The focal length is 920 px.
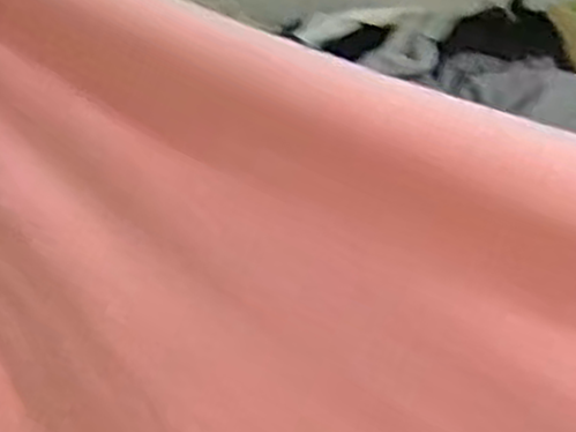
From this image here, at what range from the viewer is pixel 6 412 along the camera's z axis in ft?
2.176

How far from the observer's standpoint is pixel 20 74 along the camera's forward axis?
18.29 inches

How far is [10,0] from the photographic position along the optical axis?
0.441m

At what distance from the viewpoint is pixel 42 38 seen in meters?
0.452

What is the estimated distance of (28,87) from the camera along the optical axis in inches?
18.39

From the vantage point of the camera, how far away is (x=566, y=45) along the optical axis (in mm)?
1459

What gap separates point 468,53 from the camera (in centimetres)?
146.0

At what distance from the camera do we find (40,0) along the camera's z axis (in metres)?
0.441
